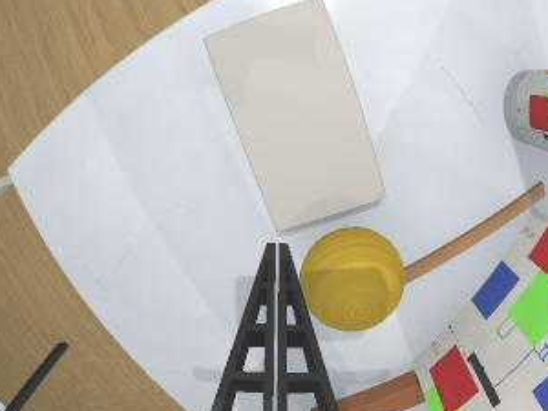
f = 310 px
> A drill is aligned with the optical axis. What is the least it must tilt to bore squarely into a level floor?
21°.
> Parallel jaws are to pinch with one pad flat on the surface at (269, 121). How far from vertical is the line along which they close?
0°.
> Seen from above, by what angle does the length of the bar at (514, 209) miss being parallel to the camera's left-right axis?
32°.
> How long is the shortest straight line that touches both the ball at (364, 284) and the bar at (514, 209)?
2.0 centimeters.
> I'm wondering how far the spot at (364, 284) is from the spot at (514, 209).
15.0 centimeters.
